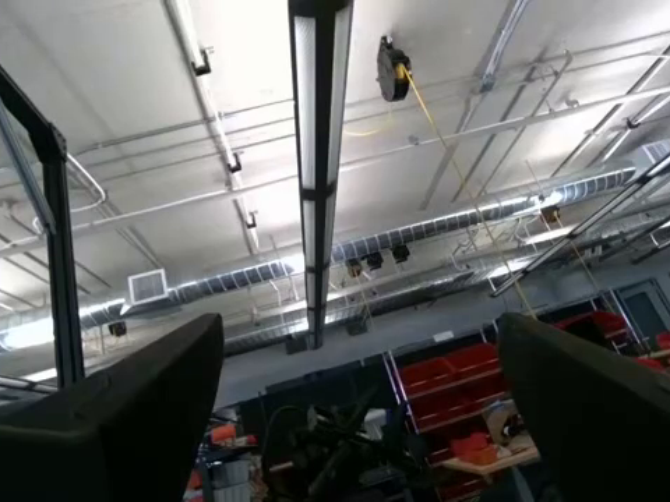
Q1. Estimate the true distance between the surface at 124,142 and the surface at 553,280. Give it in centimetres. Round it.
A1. Straight line: 471 centimetres.

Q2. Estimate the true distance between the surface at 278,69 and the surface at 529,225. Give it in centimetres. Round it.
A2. Straight line: 347 centimetres.

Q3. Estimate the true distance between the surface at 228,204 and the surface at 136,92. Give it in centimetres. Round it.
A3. Straight line: 119 centimetres.

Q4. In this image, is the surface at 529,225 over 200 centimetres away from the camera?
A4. Yep.

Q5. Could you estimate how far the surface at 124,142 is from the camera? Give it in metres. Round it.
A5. The depth is 2.44 metres.

